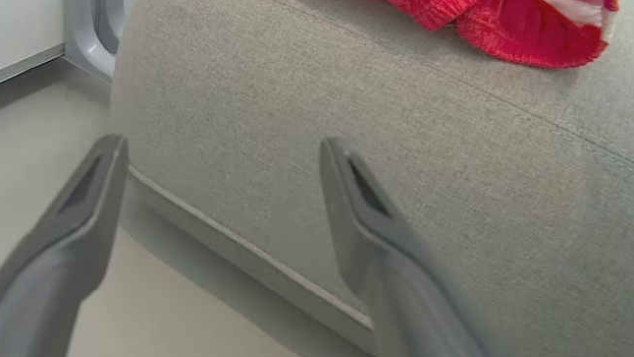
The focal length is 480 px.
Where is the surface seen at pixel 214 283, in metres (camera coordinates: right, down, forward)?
(-0.112, 0.116, 0.529)

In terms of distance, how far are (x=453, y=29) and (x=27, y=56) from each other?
528 mm

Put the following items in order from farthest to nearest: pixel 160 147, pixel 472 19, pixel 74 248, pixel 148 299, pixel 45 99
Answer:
pixel 45 99, pixel 148 299, pixel 160 147, pixel 472 19, pixel 74 248

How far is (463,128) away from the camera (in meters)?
0.329

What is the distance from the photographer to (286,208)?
39.3cm

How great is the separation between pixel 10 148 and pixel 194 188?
310 mm

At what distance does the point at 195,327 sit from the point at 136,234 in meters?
0.128

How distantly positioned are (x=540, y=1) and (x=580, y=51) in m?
0.040

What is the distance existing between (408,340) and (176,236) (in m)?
0.509

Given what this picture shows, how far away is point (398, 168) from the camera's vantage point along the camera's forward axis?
34.2 cm

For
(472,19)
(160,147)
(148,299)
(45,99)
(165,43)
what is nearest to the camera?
(472,19)

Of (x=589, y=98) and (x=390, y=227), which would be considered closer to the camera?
(x=390, y=227)

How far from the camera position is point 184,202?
0.443 m

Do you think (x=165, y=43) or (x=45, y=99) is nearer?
(x=165, y=43)

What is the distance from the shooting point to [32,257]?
0.218 feet

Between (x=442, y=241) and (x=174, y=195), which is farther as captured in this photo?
(x=174, y=195)

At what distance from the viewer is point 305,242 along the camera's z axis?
1.333ft

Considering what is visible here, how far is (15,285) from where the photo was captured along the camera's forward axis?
0.061 meters

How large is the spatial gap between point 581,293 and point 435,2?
20.4cm

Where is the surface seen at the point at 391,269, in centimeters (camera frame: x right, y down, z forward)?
(1.1, 1.4, 8.2)

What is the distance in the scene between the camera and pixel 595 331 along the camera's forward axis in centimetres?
35.4

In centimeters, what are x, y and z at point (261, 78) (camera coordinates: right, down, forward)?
(-3.9, -7.3, 34.7)

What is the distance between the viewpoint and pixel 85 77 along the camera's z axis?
0.692m
